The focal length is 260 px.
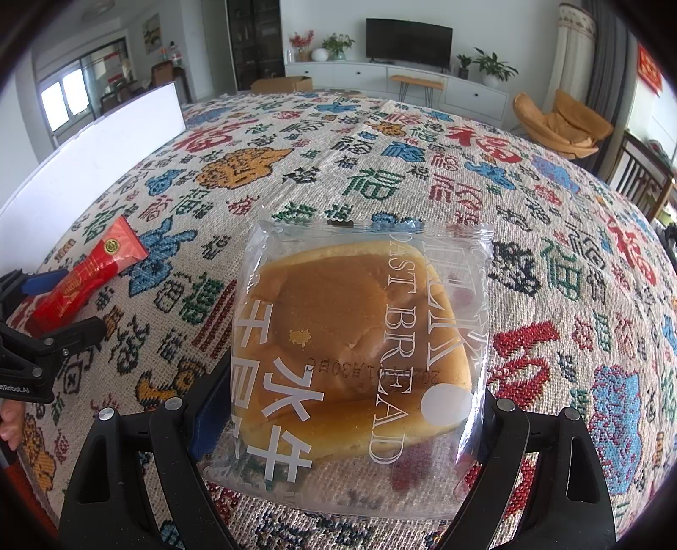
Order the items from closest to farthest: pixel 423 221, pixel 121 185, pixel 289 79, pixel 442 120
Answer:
pixel 423 221 → pixel 121 185 → pixel 442 120 → pixel 289 79

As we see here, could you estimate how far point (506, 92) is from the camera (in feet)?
5.19

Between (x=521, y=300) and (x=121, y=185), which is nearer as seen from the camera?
(x=521, y=300)

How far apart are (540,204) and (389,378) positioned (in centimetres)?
25.8

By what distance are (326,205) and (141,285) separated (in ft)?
0.48

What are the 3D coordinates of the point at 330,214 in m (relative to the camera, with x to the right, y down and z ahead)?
(-0.003, -0.047, 0.183)

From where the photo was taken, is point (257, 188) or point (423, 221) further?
point (257, 188)

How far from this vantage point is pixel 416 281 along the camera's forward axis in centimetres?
8.3

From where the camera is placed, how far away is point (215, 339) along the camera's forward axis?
123mm

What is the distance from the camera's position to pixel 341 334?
0.07 metres

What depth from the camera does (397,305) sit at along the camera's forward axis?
0.08 metres

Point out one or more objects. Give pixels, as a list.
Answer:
- red packet (97, 267)
- clear bread bag (356, 339)

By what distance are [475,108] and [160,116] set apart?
8.658ft

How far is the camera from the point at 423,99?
6.467ft

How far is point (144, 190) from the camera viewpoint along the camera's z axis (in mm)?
232

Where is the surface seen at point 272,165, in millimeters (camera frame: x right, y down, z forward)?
(-61, -113, 235)

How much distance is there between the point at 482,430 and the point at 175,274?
0.607 ft

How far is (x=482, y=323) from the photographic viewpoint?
0.08 meters
